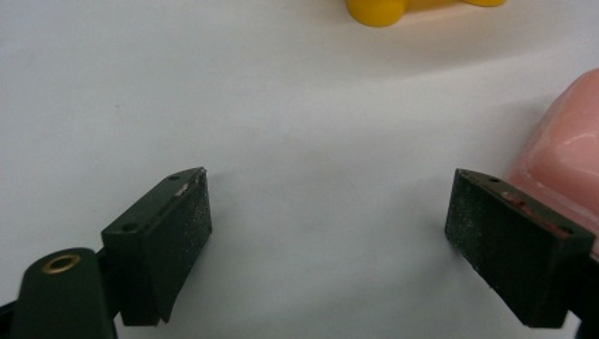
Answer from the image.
For this image, determine the depth of the point at (50, 182).
a: 109 mm
b: 236 mm
a
Q: distance between the point at (65, 211) and the point at (40, 185)?
a: 16 mm
b: 31 mm
a
How far does the point at (40, 185) lie from the point of view of this shot?
a: 108 mm
b: 230 mm
c: 489 mm
a
how far between the point at (283, 263) and the point at (466, 149)
a: 81 mm
b: 736 mm
c: 352 mm
d: 169 mm
a
Say the depth of the point at (245, 195).
a: 107 mm
b: 164 mm
a
What's the depth of the point at (283, 263) in this frame?
a: 46 mm
b: 96 mm
c: 201 mm
d: 22 mm
b
depth of the point at (466, 149)
a: 116 mm
b: 79 mm
a
What's the depth of the point at (212, 160) in this frame?
a: 56 mm
b: 28 mm
c: 114 mm
c
